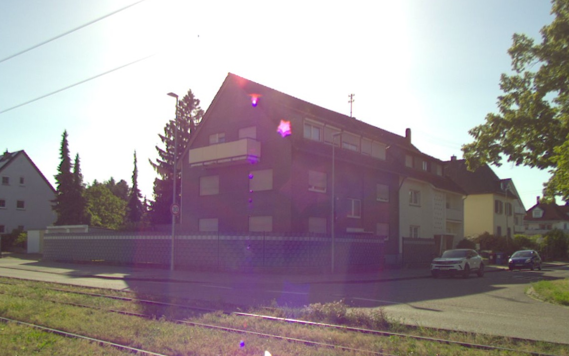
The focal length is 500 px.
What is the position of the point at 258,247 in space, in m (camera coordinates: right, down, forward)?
(-1.24, 3.21, 23.45)

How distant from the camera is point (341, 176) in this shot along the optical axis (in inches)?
1277

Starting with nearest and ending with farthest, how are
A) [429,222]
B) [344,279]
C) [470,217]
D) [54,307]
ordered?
1. [54,307]
2. [344,279]
3. [429,222]
4. [470,217]

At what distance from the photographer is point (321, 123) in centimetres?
3151

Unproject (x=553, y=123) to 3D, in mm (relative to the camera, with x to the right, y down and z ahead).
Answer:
(12301, -2340, 24215)

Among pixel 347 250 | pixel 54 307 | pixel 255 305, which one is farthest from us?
pixel 347 250

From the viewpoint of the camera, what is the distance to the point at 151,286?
1806 centimetres

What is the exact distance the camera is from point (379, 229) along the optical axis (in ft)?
118

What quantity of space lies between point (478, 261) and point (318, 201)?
936cm

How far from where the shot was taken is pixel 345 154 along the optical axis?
33.2 metres

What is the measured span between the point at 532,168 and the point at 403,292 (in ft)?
46.0

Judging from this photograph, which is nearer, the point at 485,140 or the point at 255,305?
the point at 255,305

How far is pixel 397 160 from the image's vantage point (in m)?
40.6

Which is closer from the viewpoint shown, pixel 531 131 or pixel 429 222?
pixel 531 131

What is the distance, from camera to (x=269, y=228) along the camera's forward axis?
29.1 m

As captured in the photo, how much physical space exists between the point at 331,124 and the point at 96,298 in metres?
22.2

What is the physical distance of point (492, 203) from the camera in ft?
184

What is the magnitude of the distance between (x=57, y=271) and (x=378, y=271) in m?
18.4

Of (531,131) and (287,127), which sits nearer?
(531,131)

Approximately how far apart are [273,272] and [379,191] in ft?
50.5

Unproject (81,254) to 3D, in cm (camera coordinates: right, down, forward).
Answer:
(-1263, 457, 2984)

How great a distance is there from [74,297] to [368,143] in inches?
1051

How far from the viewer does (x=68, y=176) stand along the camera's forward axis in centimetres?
5398
